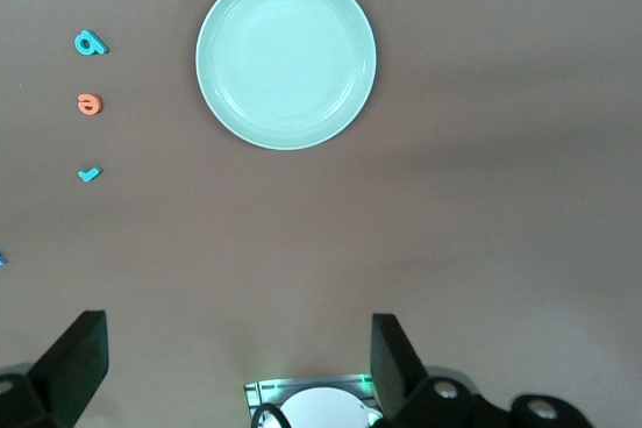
Does the end effector need a leftward or rightward shift to align with the blue plate at x=287, y=54? Right.
Up or down in the image to point at the blue plate at x=287, y=54? Up.
What's the along-axis gap between the gripper tips and the blue plate at x=287, y=54? 368 mm.
